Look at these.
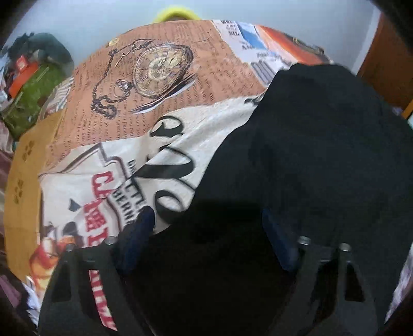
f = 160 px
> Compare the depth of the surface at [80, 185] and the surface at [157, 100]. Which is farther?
The surface at [157, 100]
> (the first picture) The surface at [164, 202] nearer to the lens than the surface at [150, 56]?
Yes
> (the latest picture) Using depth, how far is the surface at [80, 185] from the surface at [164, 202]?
About 0.154 m
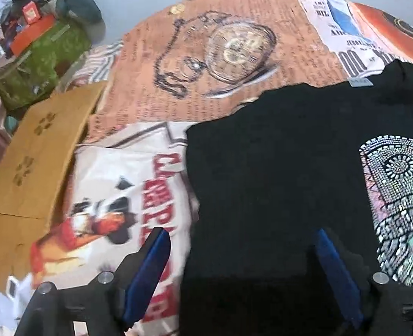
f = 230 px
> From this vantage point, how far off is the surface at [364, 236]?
About 0.120 m
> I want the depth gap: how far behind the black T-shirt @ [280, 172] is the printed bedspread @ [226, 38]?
About 0.218 m
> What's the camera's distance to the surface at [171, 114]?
About 0.347 m
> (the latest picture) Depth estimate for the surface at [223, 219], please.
About 0.161 m
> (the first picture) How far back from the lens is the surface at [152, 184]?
About 0.152 m
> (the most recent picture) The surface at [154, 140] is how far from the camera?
About 0.330 m
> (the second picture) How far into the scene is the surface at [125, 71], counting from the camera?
About 0.423 m
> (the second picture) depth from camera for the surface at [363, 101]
About 0.194 m
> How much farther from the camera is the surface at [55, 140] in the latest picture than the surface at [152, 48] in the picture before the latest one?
0.178 m
